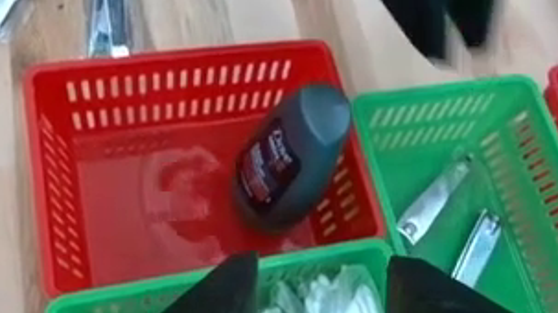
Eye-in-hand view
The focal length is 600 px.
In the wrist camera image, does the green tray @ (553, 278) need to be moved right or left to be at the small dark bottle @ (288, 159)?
Left
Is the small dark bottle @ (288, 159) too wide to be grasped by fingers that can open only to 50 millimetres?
No
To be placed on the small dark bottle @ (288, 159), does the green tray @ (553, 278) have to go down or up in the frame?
Up
